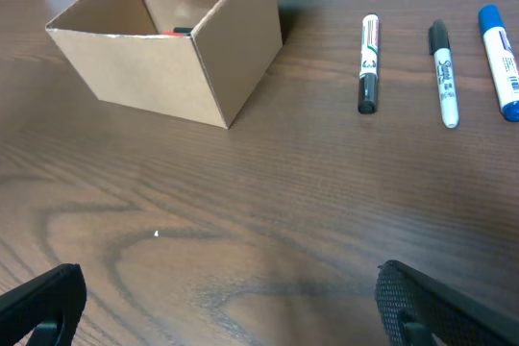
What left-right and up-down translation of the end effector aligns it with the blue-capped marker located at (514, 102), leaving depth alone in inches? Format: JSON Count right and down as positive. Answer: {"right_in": 7.9, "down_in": -1.0}
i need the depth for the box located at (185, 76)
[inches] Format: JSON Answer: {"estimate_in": 10.2}
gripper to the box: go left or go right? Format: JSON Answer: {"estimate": "left"}
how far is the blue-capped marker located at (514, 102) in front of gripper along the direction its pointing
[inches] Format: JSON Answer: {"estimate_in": 5.8}
